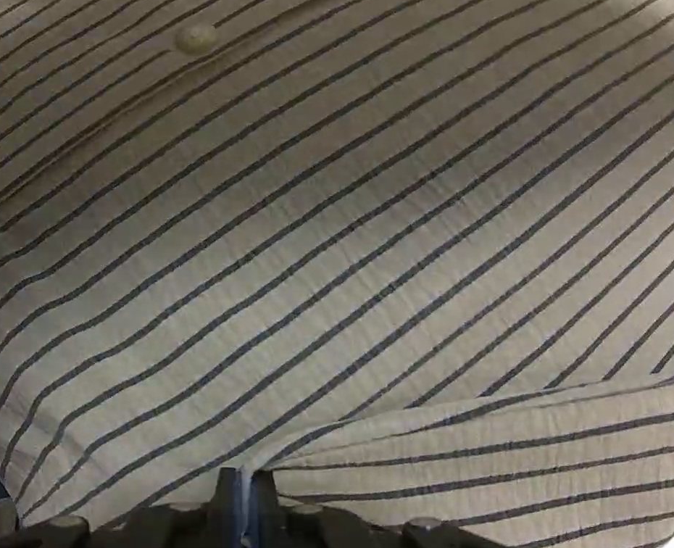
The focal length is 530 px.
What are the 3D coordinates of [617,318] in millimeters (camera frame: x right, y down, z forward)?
(89, 11, 156)

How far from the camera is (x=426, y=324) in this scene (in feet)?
0.495

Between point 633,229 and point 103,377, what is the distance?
0.564ft

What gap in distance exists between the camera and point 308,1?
0.168m

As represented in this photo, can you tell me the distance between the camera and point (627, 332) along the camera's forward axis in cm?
15.6

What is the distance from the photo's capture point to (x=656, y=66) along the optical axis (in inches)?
6.88

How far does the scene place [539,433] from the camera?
0.147 meters

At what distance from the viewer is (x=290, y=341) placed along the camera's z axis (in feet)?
0.483

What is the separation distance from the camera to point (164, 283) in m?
0.148

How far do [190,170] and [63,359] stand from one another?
6.7 cm

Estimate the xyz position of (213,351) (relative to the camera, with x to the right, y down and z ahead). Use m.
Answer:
(-0.034, 0.021, 0.145)

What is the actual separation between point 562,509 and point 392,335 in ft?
0.244

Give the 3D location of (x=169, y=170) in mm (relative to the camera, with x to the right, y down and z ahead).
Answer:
(-48, -31, 154)

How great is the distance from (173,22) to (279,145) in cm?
5.9

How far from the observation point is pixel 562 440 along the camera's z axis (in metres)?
0.147

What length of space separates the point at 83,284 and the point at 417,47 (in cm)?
12.8

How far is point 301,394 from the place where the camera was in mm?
145

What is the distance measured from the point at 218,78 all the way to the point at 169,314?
0.075 metres
